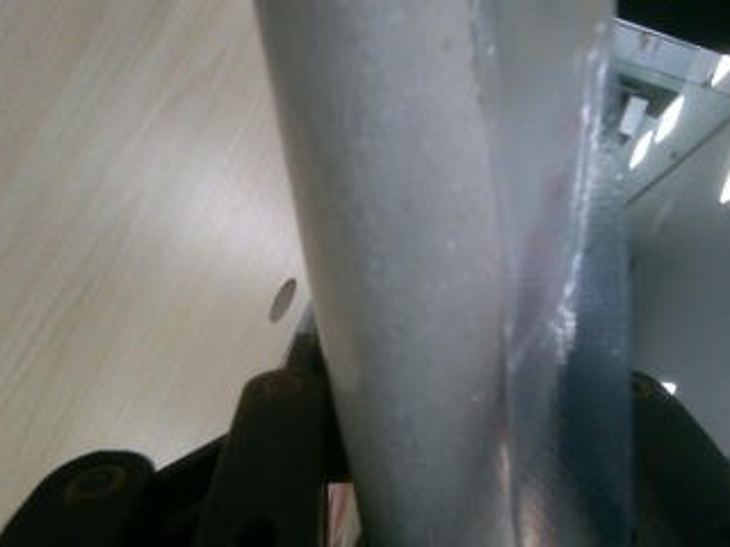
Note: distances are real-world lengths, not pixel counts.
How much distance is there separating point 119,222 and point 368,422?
218 mm

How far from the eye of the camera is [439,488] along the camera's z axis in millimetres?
66

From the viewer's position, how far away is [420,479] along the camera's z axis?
6.6 cm

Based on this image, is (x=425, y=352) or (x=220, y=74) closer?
(x=425, y=352)

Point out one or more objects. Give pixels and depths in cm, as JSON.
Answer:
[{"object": "bag", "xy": [434, 263], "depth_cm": 6.3}]

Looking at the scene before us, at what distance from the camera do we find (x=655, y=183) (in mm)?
3464

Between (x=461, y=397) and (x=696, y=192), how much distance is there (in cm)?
382.3

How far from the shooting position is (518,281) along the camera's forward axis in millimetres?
68

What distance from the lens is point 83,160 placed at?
0.686 feet

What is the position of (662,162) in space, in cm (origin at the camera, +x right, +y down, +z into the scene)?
(211.6, -78.7, 344.2)

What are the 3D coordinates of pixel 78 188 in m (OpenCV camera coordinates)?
(-0.121, -0.036, 0.213)

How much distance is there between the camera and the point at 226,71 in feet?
0.897

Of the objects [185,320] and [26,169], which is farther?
[185,320]

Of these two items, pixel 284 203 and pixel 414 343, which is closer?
pixel 414 343

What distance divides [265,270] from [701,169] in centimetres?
366.9

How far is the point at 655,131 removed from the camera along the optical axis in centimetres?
345.0

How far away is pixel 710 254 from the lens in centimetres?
294.2

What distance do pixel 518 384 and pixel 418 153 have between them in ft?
0.112
